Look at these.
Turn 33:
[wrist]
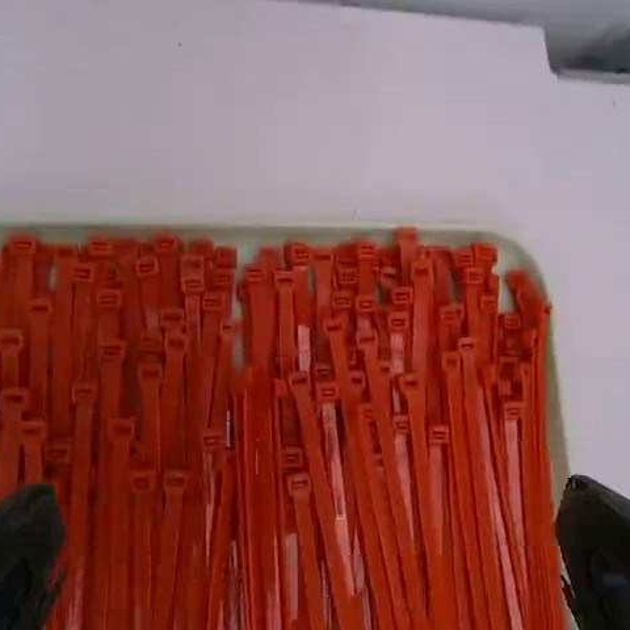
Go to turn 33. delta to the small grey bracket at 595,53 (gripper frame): right by 168 mm, then up by 82 mm, then forward by 268 mm
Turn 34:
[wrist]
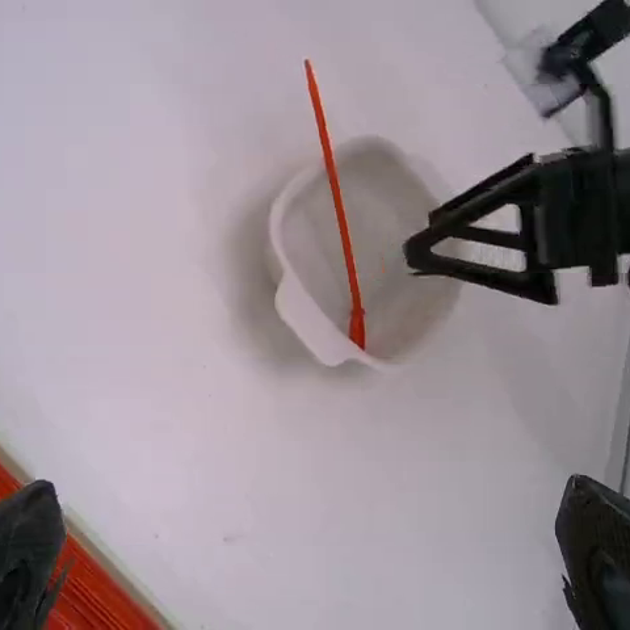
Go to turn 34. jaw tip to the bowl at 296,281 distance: 214 mm
